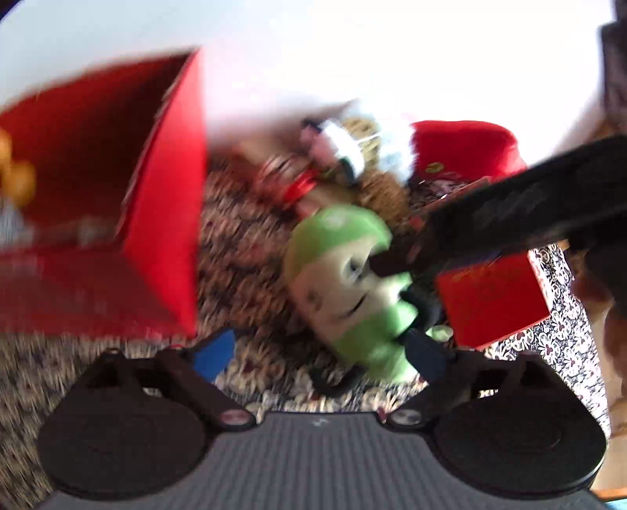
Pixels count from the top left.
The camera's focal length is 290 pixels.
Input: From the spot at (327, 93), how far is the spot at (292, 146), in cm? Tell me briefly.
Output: distance from the spot at (327, 93) to the spot at (292, 146) is roughly 8.2 cm
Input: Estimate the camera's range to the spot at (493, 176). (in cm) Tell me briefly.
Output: The spot at (493, 176) sits 31.7 cm from the camera.
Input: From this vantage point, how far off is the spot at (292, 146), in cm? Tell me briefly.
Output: Relative to the camera, the spot at (292, 146) sits at a depth of 34.9 cm.
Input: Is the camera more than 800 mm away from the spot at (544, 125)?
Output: No.
